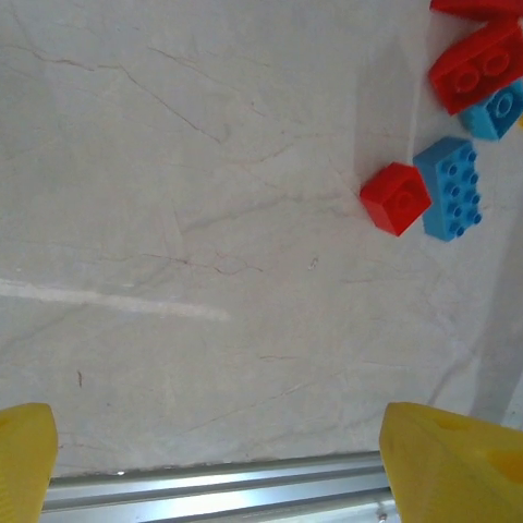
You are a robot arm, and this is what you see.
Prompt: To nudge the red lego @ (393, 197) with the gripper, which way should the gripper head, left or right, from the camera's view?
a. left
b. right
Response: b

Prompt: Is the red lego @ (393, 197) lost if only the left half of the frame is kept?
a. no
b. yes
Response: b

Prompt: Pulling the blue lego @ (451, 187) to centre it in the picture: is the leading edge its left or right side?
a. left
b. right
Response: a

